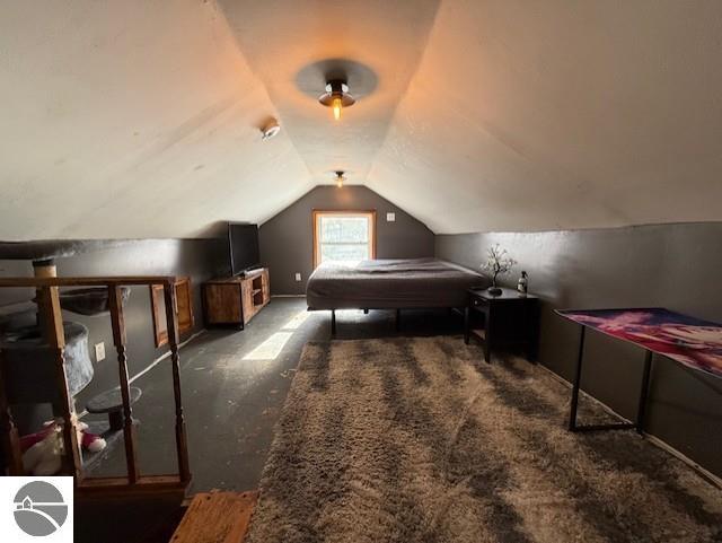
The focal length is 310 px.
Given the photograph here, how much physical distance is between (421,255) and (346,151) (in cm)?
289

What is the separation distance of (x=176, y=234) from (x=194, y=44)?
2.32m

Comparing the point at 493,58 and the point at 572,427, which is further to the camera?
the point at 572,427

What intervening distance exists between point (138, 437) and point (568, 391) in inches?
111

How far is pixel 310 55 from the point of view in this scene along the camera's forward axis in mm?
1531

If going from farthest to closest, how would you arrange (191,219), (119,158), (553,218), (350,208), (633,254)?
1. (350,208)
2. (191,219)
3. (553,218)
4. (633,254)
5. (119,158)

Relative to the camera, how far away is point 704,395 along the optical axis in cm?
146

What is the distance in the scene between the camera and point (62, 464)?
1.51 metres

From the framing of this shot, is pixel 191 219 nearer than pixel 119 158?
No

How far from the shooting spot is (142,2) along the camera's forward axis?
0.98 metres

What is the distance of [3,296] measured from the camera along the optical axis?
155 cm

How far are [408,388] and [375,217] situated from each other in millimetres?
3781

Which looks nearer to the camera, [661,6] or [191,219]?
[661,6]

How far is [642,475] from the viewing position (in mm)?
1449

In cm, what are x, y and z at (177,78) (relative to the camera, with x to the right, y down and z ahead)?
(-79, -83, 134)

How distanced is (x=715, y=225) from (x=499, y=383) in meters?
1.52

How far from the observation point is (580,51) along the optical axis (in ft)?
3.48

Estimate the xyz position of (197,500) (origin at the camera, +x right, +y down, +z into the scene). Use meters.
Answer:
(-0.68, 0.96, 1.29)

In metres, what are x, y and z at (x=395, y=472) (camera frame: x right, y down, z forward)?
(0.16, 0.96, 1.49)

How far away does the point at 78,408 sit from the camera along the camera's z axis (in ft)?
6.67

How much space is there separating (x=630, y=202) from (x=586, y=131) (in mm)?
580

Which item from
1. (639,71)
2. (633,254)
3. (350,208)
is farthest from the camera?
(350,208)

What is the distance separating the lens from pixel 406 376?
8.06ft
